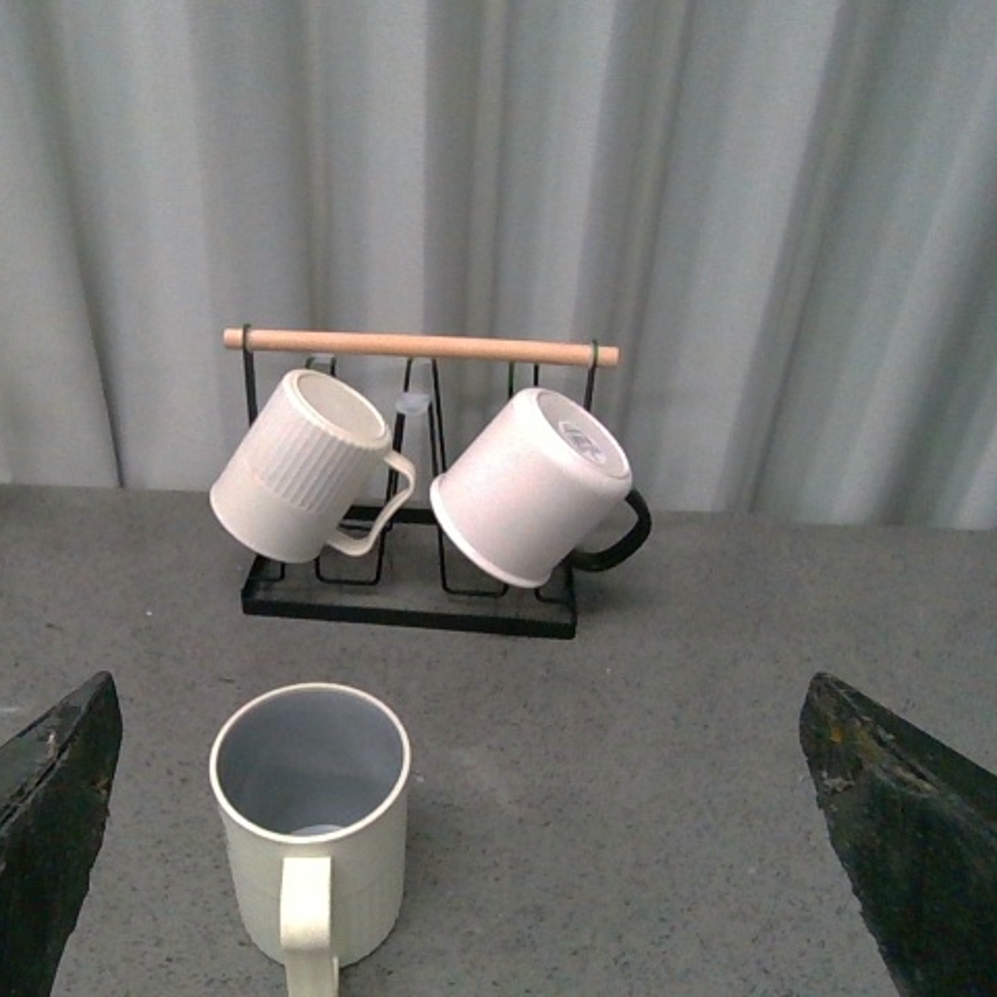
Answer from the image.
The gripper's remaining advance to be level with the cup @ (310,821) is 20.4 centimeters.
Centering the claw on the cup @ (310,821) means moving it 4.2 centimeters to the left and 27.4 centimeters down.
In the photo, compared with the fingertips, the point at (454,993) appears lower.
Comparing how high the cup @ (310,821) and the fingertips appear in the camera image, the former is lower.
